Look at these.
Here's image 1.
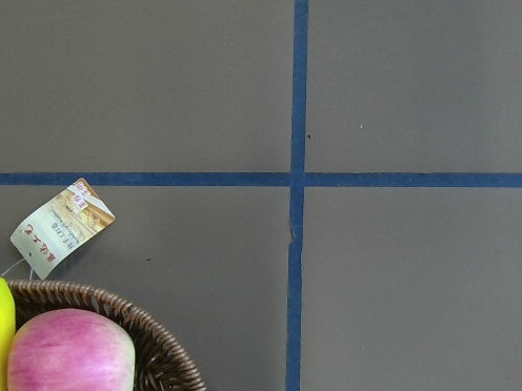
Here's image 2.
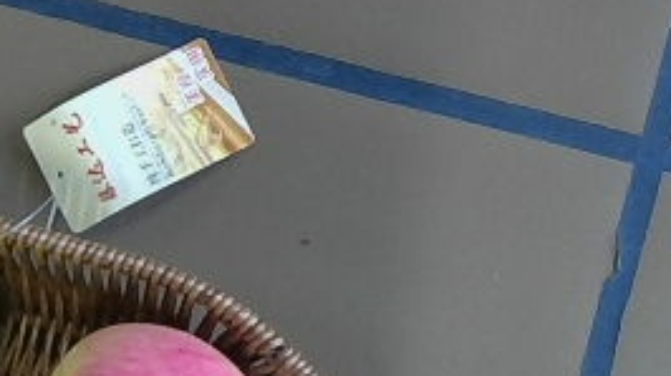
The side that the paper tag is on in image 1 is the left.
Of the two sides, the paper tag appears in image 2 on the left.
